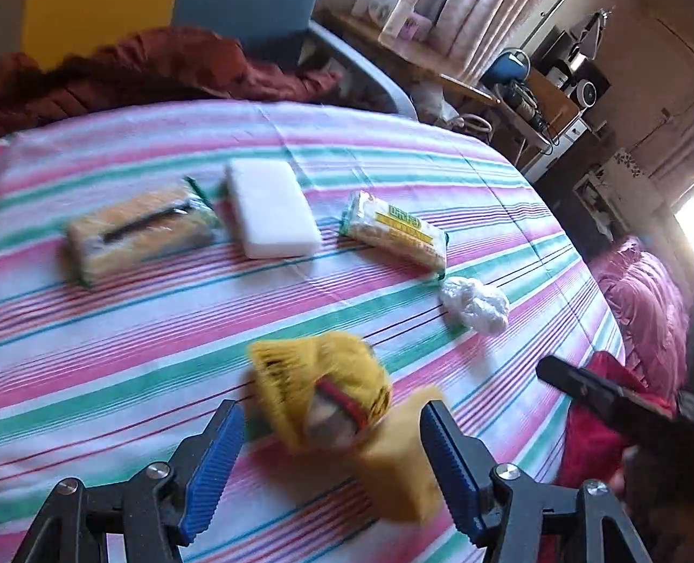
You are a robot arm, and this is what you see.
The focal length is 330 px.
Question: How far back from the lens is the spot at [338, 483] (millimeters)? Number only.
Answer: 163

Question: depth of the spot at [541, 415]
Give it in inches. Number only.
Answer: 10.4

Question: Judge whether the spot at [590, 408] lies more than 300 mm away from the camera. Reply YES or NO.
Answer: NO

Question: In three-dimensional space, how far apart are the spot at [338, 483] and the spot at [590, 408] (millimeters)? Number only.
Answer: 150

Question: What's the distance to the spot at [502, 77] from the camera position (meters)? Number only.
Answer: 1.439

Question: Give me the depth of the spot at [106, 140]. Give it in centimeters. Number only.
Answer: 23.1

